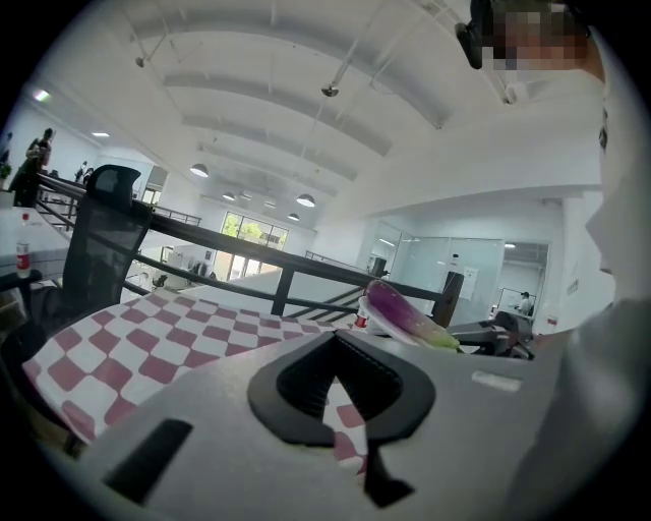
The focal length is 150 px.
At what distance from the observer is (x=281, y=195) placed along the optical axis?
5.96 m

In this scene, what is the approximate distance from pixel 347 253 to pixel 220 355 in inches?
165.02

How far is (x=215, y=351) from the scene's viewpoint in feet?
1.11

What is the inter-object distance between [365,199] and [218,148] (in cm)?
512.8

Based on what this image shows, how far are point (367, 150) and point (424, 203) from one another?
90.25 inches

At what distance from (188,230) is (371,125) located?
3.69 meters

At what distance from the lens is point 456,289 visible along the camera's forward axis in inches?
56.80

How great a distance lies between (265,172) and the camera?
4.97 m

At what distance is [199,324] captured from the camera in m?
0.41

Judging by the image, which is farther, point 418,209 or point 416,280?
point 416,280

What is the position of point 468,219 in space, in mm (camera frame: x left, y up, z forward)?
(-3379, 994, 2952)

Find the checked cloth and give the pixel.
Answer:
[153,327]

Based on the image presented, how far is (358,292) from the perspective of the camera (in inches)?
109.25

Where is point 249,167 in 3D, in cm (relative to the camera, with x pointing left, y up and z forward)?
(289.3, 334.0, 469.7)

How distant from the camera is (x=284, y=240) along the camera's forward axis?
6147 mm

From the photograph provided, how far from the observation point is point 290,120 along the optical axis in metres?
2.84

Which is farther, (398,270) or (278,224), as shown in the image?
(278,224)

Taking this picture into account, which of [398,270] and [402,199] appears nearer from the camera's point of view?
[402,199]
